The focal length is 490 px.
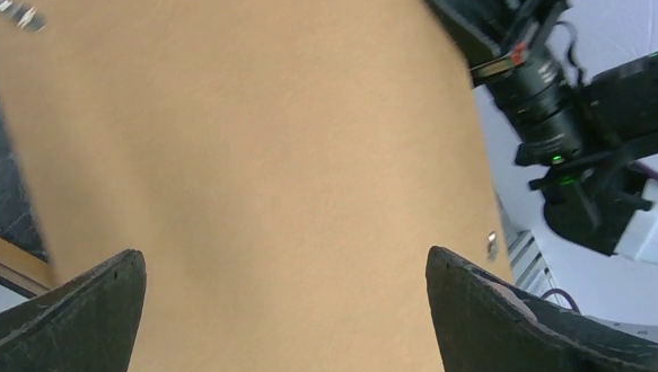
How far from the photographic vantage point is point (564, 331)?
8.5 centimetres

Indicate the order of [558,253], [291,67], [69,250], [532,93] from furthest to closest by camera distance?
[558,253] > [532,93] > [291,67] > [69,250]

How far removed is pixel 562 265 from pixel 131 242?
0.79 m

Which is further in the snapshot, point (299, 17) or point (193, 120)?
point (299, 17)

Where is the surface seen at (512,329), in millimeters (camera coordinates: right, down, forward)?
(34, 27, 93)

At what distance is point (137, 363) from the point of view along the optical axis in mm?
233

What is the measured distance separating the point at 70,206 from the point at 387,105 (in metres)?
0.20

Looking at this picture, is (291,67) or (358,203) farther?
(358,203)

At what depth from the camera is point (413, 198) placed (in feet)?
1.10

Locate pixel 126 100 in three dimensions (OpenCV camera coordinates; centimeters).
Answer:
(-9.8, -4.1, 22.9)

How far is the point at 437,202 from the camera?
1.134 ft

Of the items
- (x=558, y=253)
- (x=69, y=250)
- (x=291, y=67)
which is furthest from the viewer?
(x=558, y=253)

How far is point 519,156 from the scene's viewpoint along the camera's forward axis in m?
0.46

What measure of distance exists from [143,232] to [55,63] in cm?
8.8

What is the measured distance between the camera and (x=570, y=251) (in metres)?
0.83

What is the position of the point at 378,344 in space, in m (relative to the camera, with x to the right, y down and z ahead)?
(0.031, 0.102, 0.315)

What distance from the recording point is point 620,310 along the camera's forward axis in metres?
0.81

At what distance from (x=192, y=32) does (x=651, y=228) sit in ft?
1.26

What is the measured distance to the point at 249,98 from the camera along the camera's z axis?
269 mm

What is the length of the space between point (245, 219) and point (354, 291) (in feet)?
0.29

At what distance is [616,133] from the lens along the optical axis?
1.291ft

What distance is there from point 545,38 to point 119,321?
0.36m

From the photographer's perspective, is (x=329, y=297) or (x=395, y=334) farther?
(x=395, y=334)
